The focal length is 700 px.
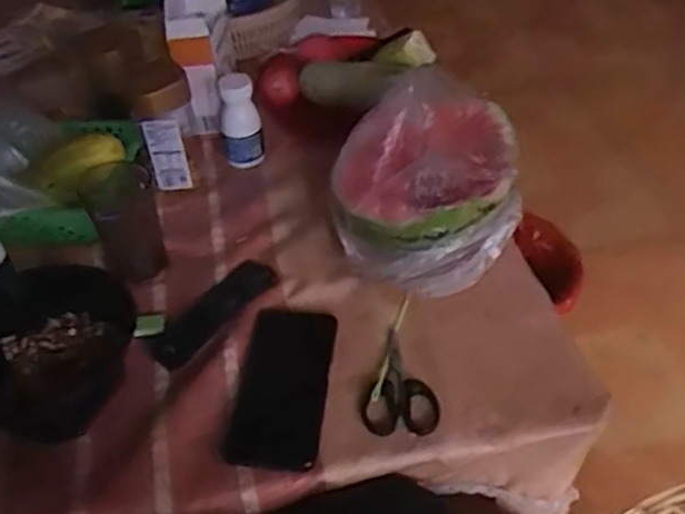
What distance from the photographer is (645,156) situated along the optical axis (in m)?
1.498

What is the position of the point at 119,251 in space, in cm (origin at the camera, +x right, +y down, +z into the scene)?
(-22.5, -0.5, 69.9)

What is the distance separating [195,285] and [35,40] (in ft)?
2.118

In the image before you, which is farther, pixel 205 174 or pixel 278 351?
pixel 205 174

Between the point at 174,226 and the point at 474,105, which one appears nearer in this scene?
the point at 474,105

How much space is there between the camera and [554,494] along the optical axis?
0.625 metres

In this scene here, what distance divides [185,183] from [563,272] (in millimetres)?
557

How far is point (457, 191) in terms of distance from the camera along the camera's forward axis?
610 millimetres

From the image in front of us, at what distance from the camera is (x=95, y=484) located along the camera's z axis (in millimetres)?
563

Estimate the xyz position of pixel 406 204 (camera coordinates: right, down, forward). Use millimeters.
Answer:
(54, -45, 607)

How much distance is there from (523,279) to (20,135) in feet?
1.892

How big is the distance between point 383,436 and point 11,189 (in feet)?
1.504

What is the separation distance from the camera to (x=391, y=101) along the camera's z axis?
0.650 meters

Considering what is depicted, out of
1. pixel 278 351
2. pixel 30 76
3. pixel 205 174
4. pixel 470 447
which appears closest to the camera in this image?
pixel 470 447

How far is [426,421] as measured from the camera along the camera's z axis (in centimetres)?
59.0

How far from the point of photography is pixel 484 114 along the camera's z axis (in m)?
0.686

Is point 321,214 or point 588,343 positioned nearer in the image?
point 321,214

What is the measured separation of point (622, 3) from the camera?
5.756 feet

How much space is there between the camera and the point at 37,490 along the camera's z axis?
1.847ft

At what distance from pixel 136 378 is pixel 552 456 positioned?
369mm

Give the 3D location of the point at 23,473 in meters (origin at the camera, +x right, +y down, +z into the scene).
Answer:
(-0.262, 0.178, 0.566)

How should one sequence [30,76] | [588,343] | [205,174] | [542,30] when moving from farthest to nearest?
1. [542,30]
2. [588,343]
3. [30,76]
4. [205,174]

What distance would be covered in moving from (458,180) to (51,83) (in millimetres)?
617
